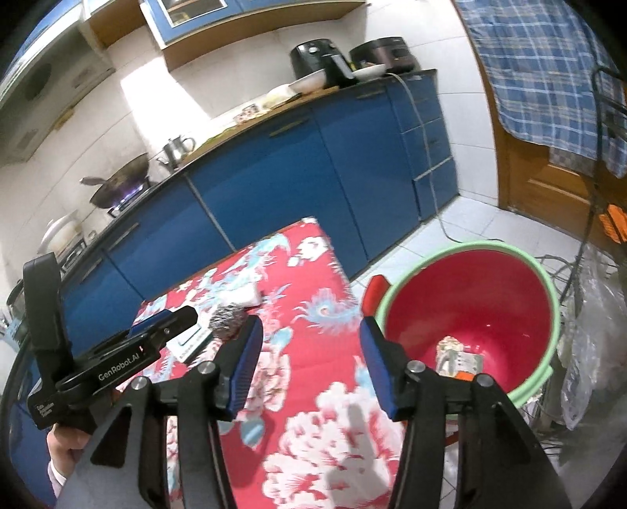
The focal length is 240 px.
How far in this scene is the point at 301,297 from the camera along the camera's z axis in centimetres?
33.9

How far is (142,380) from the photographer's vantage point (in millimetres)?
62

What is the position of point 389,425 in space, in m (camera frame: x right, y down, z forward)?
(0.066, 0.142, 0.162)

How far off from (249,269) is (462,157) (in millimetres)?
1284

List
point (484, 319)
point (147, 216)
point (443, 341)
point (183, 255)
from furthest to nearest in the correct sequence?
1. point (183, 255)
2. point (147, 216)
3. point (443, 341)
4. point (484, 319)

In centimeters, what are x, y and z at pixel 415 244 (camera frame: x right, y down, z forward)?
(51.4, -7.4, 112.1)

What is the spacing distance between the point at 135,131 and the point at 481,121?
1712 mm

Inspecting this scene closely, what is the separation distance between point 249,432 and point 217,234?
2.163ft

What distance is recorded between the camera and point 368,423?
6.75 inches

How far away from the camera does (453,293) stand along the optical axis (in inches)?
14.04

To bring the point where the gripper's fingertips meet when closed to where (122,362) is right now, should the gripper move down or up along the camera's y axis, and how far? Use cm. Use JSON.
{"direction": "down", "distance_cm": 2.8}

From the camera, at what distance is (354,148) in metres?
0.847

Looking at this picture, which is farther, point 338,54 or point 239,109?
point 239,109

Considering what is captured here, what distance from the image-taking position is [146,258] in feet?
2.167

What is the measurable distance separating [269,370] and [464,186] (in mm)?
1442

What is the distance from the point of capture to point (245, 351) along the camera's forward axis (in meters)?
0.089

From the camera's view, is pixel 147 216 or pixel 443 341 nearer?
pixel 443 341

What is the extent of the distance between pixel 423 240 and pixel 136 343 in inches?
47.72

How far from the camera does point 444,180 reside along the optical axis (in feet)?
3.754

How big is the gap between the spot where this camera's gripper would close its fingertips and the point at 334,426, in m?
0.129

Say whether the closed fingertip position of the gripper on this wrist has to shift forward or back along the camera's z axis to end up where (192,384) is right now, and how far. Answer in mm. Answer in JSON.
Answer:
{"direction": "back", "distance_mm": 64}

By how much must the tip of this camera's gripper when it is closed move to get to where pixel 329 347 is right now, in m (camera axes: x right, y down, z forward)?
(0.018, 0.061, 0.126)

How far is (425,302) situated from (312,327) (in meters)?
0.200

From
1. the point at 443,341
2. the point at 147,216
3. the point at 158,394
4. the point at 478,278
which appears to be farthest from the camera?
the point at 147,216

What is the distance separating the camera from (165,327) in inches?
6.29

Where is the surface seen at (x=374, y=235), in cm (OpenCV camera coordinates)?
(28.4, -10.8, 106.6)
